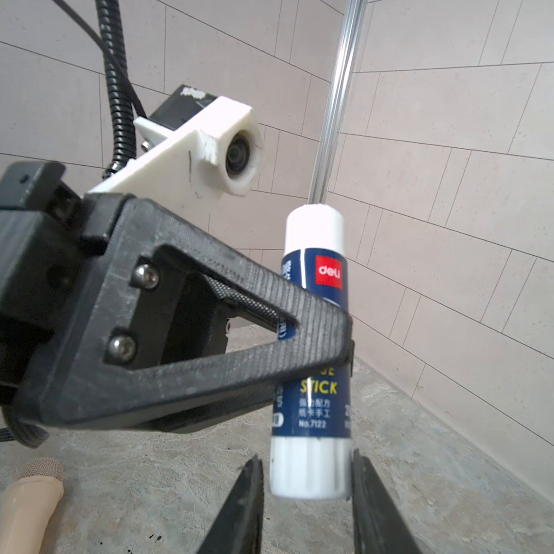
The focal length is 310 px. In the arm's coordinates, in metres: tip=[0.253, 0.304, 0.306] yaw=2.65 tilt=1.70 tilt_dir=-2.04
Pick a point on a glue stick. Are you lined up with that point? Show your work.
Glue stick: at (314, 268)
Going straight down, the gripper lands at: (302, 477)
Gap right in the picture ≈ -0.007 m (measured parallel to the ground, though from here the point appears right of the landing spot)
Gap up in the picture ≈ 0.032 m
Picture right, in the arm's axes = (cos(yaw), sin(yaw)) = (cos(2.65), sin(2.65)) = (-0.882, 0.472)
Picture up, in the arm's axes = (-sin(yaw), cos(yaw)) = (-0.472, -0.882)
Move = gap right * picture right + gap up * picture up = -0.007 * (-0.882, 0.472) + 0.032 * (-0.472, -0.882) = (-0.009, -0.032) m
Target = tip + move = (0.253, 0.304) + (-0.009, -0.032) = (0.244, 0.272) m
Length of the move = sqrt((-0.009)^2 + (-0.032)^2) = 0.033 m
Lined up (within 0.02 m)? 0.033 >= 0.02, so no
